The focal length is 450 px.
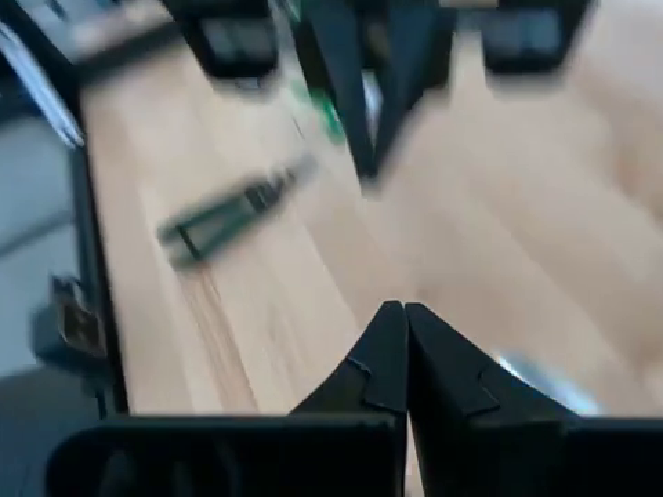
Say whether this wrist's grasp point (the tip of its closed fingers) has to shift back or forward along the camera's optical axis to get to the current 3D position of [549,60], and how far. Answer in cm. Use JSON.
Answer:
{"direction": "forward", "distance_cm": 10.4}

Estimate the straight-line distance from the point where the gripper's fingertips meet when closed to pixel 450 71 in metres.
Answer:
0.15

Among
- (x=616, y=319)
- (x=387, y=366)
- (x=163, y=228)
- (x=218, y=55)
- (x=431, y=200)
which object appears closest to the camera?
(x=387, y=366)

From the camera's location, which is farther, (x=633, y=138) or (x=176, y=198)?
(x=176, y=198)

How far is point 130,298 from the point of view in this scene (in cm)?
42.6

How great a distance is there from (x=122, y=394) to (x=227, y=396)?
0.10 m

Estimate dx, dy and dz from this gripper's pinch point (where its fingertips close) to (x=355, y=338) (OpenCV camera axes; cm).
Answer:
(0.0, 5.1, 23.3)

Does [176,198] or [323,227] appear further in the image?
[176,198]

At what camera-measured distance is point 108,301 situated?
0.43m

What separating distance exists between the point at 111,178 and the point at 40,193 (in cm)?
9.5

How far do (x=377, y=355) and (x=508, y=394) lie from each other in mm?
22

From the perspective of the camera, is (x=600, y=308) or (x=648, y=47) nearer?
(x=600, y=308)

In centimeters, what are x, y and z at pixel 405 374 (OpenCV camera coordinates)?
(1.2, 2.0, 7.1)

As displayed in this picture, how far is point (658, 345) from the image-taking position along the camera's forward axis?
0.28 metres

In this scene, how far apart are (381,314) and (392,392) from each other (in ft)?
0.11

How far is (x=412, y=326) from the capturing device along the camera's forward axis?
0.09m

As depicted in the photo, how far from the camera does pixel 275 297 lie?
381 mm

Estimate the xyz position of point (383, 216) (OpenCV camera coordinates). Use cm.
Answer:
(4.7, -2.9, 39.5)

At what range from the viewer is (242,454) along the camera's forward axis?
0.114 feet

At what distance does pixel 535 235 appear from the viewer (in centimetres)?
34.4

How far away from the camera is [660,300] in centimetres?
29.1

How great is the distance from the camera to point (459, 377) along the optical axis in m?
0.07

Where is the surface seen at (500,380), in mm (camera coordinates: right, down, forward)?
(26, 20, 66)

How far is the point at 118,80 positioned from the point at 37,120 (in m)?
0.12

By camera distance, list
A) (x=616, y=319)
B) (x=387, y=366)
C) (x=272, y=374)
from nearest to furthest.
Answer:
(x=387, y=366)
(x=616, y=319)
(x=272, y=374)

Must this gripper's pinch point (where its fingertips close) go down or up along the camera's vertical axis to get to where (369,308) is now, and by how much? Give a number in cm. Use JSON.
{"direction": "down", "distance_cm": 2.9}

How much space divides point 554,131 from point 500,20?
0.23 m
